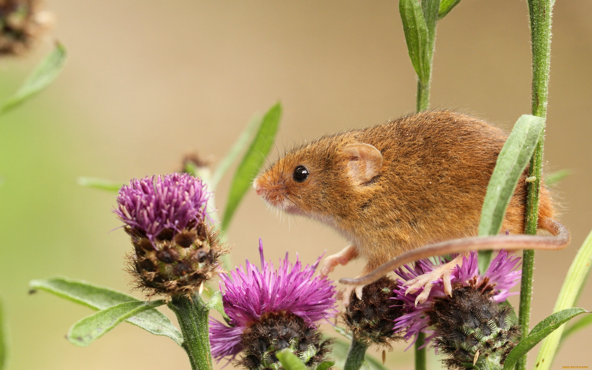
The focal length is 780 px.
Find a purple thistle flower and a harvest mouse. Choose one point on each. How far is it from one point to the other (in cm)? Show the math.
Purple thistle flower: at (459, 275), depth ≈ 14.1 cm
Harvest mouse: at (405, 193), depth ≈ 15.3 cm
Gap across the image ≈ 1.7 cm
Depth gap = 15.3 - 14.1 = 1.2 cm
Straight-line distance = √(gap across the image² + depth gap²) = √(1.7² + 1.2²) = 2.1 cm
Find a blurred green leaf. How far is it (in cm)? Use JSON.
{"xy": [508, 177], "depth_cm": 11.7}
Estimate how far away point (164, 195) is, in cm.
13.0
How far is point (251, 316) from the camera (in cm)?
14.3
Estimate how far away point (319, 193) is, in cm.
17.1
